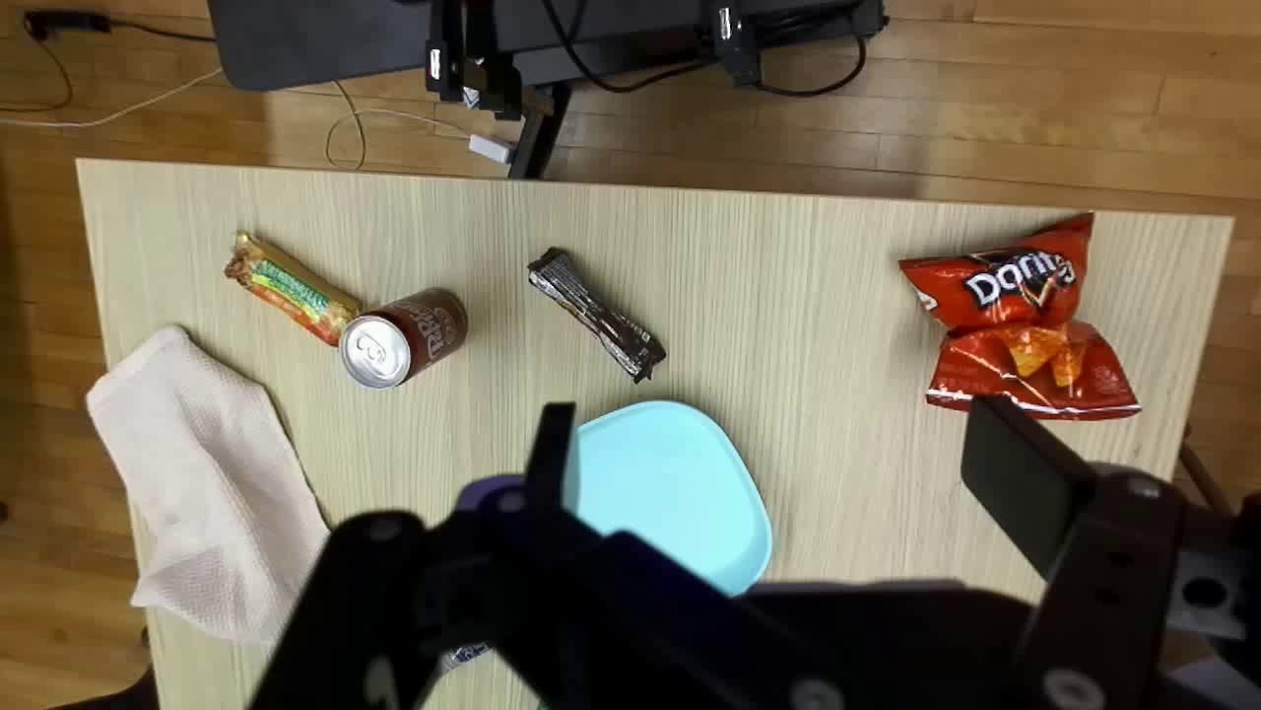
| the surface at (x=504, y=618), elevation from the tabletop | 0.466 m. |
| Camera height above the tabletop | 0.556 m. |
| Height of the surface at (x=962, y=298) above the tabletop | 0.042 m. |
